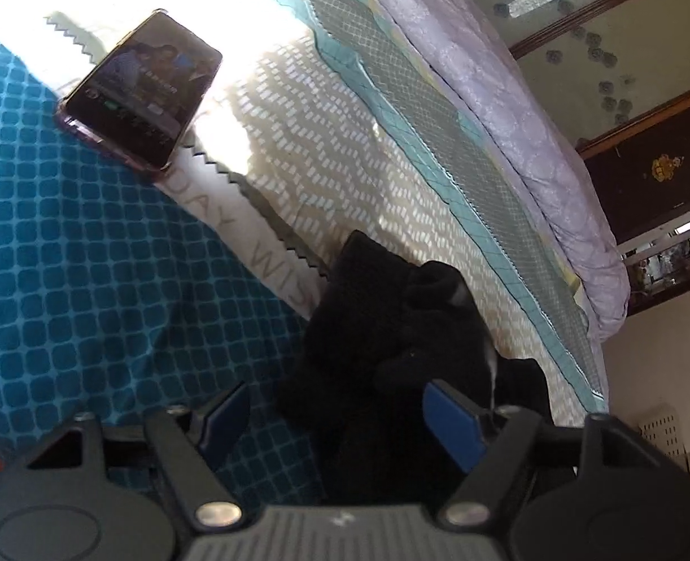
How far from the camera would you say the spot at (666, 377) is in cm? Format: JSON
Answer: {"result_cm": 159.2}
Under 40cm from the camera, the spot at (168, 281)? Format: JSON
Answer: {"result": true}
which one is more distant the spot at (20, 201) or the spot at (661, 119)
Format: JSON
Answer: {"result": "spot at (661, 119)"}
Does the spot at (116, 203) or the spot at (36, 324) sit farther from the camera? Format: JSON
Answer: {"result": "spot at (116, 203)"}
Determine whether the spot at (55, 481) is positioned at a distance of less than 14cm from the camera. Format: JSON
Answer: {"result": true}
Checking: how far is the spot at (20, 201) from the spot at (55, 481) in cm? Format: JSON
Answer: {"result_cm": 14.9}
